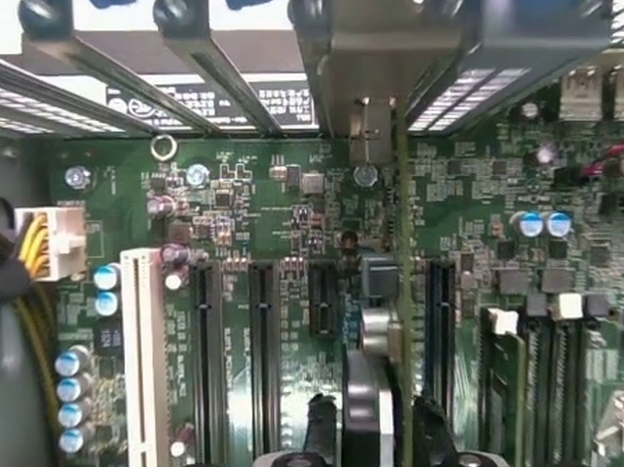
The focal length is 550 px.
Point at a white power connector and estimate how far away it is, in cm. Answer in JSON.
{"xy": [67, 241], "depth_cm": 17.2}
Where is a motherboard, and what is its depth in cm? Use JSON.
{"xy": [606, 315], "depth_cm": 17.7}
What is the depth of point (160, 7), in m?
0.079
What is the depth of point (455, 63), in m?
0.093
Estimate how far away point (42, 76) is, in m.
0.106
